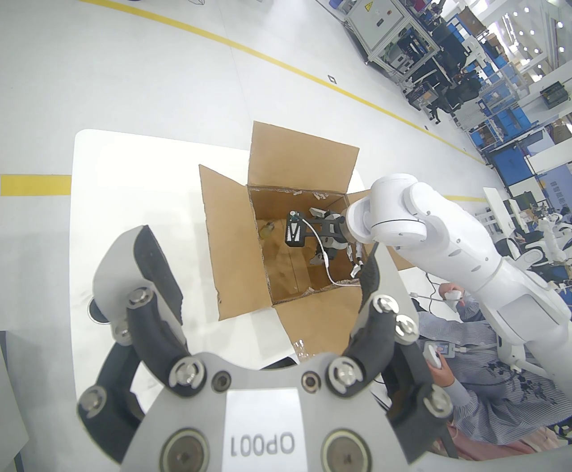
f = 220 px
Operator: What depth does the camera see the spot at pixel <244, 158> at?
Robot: 26.3 inches
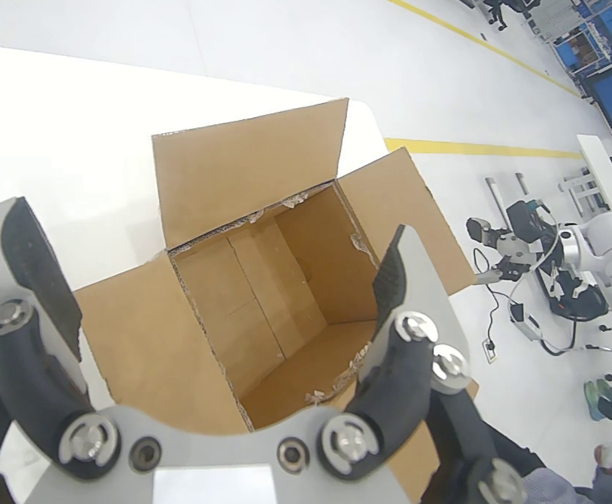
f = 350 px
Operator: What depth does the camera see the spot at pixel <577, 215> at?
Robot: 194.3 inches
